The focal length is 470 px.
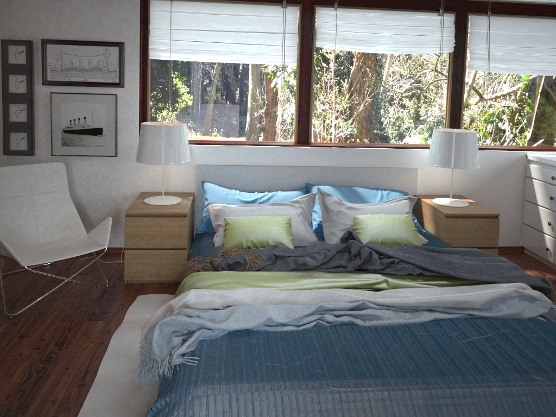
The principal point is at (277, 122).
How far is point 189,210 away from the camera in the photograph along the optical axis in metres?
3.39

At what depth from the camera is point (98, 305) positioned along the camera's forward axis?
9.72 feet

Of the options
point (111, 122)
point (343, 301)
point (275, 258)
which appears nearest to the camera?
point (343, 301)

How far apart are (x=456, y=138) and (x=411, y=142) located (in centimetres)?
63

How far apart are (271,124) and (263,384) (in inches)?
98.7

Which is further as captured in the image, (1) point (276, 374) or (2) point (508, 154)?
(2) point (508, 154)

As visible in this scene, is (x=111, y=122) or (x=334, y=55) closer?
(x=111, y=122)

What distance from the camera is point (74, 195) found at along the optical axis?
3.82 m

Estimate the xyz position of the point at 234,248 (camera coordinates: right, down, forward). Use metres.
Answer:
(-0.28, 0.81, 3.03)

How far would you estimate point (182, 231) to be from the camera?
10.8ft

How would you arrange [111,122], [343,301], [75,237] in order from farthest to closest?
[111,122] > [75,237] > [343,301]

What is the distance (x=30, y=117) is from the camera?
145 inches

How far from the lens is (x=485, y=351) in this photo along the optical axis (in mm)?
2029

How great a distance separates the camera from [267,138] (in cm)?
408

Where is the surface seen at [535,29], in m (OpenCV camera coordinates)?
(2.29, -0.83, 4.22)

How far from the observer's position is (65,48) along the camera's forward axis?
3.69m

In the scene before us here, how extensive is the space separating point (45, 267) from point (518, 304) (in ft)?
10.4

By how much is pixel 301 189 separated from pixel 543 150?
7.28ft

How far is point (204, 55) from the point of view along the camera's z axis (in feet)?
12.9

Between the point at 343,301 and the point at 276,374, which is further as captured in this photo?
the point at 343,301

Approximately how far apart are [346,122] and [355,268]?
169 centimetres

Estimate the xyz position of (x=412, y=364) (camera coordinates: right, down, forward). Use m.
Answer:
(0.55, 0.98, 1.92)

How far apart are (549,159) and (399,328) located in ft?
8.01
